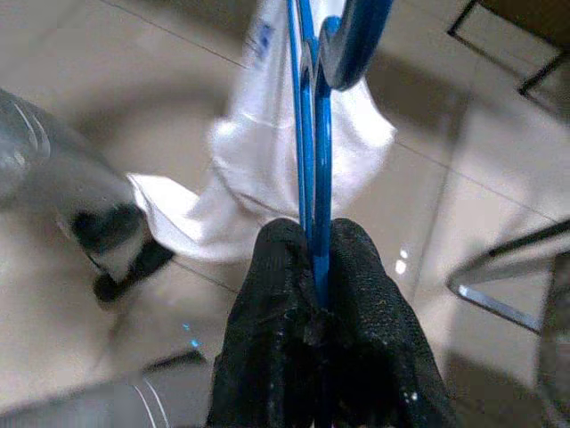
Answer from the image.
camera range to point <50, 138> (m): 0.330
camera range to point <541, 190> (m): 0.994
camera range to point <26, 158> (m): 0.303
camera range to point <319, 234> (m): 0.076
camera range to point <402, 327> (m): 0.061
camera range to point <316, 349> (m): 0.061
